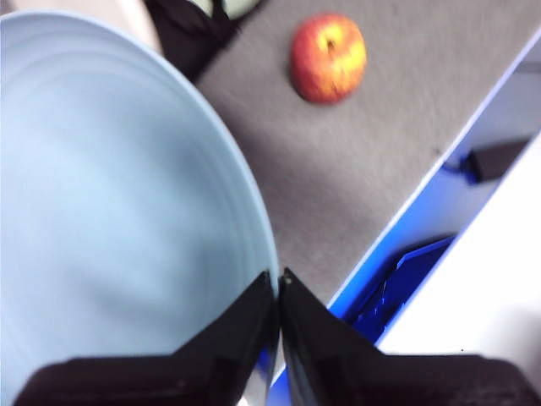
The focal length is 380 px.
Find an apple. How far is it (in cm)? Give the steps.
Position in the image: (327, 46)
Opposite edges: (291, 58), (366, 58)
Size in pixels = 366 - 291 = 75 px
Actual size: about 6.7 cm
Distance = focal length * actual size / size in pixels = 380 * 6.7 / 75 = 33.9 cm
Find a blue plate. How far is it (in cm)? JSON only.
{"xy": [136, 227], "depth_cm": 17.2}
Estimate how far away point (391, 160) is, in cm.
35.7
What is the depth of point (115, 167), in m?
0.167
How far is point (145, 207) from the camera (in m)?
0.168
